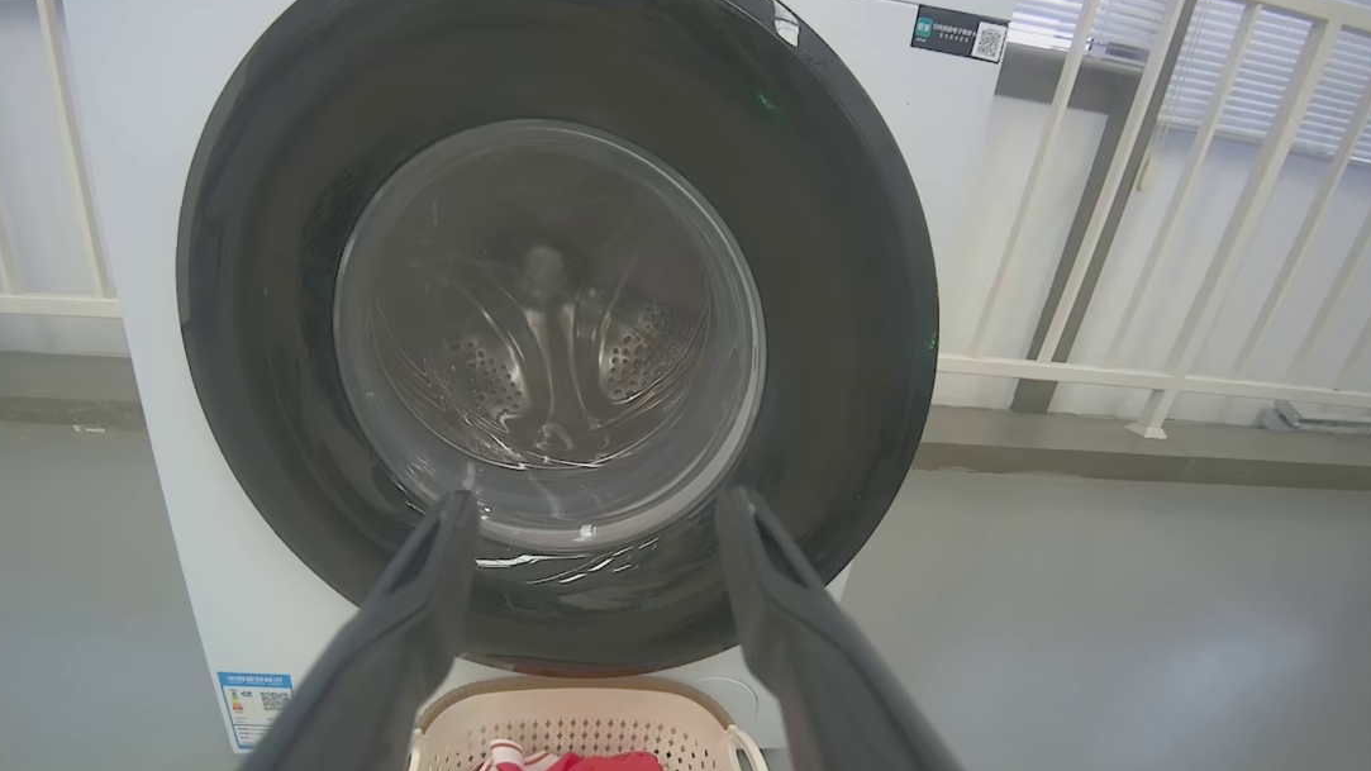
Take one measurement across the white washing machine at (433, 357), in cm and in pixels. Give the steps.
Physical size ≈ 54.3 cm
Endpoints: (133, 357), (934, 357)
Size in the image = 934 - 133 = 801 px
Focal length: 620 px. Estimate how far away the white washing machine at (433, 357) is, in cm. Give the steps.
Depth = focal length * physical size / size in the image = 620 * 54.3 / 801 = 42.0 cm
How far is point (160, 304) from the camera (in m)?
0.42
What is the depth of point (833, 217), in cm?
35.7
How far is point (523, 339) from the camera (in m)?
0.49
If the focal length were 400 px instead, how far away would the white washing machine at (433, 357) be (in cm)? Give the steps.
Depth = focal length * physical size / size in the image = 400 * 54.3 / 801 = 27.1 cm
